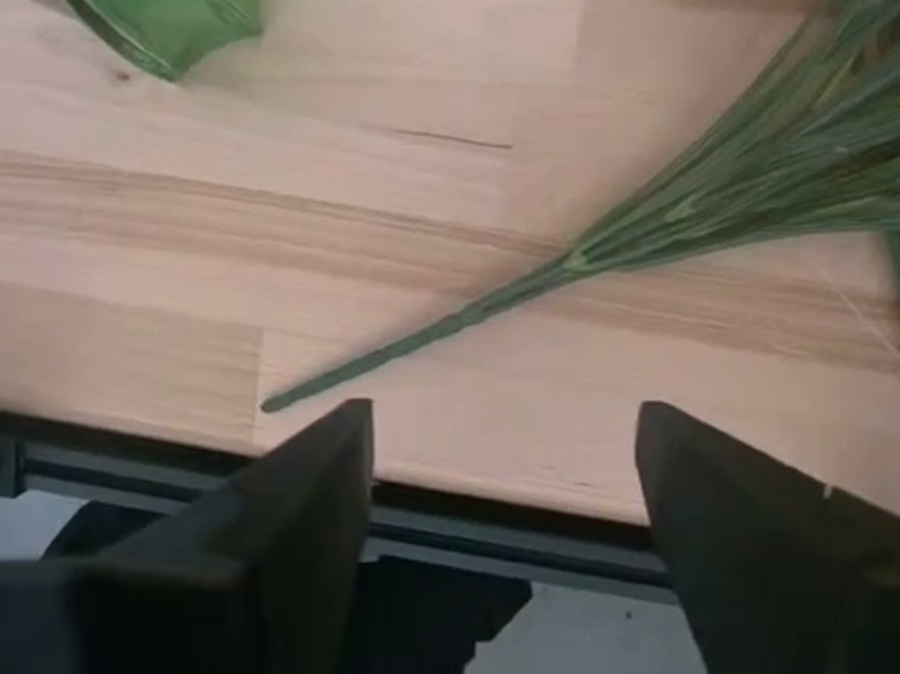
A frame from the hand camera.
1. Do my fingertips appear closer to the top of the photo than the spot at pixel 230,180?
No.
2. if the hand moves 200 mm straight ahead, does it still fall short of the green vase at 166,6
no
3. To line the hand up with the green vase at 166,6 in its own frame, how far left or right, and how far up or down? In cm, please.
To center the green vase at 166,6 on the tool axis, the gripper moves 9.3 cm to the left and 7.3 cm up.
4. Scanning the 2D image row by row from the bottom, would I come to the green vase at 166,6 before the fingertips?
No.
